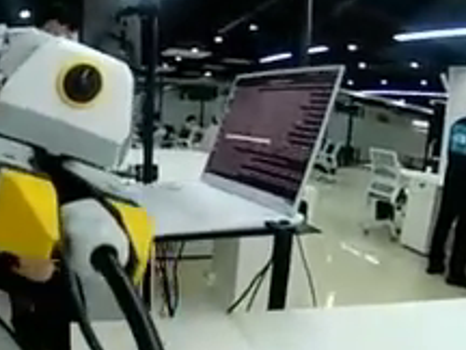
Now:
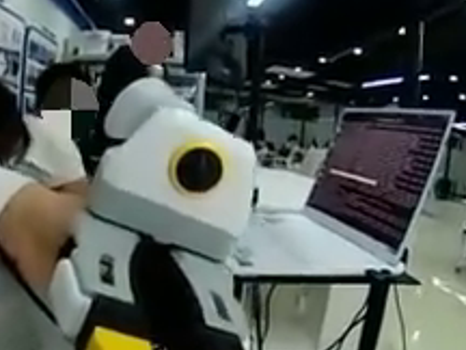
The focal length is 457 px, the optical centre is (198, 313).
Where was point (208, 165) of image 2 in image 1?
moved
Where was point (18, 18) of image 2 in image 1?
out of view
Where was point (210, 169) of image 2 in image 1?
moved
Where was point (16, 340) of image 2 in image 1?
out of view
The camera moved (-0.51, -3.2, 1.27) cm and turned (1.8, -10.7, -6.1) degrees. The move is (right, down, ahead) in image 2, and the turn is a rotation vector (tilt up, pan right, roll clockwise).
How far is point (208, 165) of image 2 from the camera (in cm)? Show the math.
Same point in image 1: it moved, so can't triangulate
Depth by eye ≈ 21.3 cm
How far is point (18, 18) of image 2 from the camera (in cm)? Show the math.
Same point in image 1: out of view, so can't triangulate
Depth by eye ≈ 242.1 cm
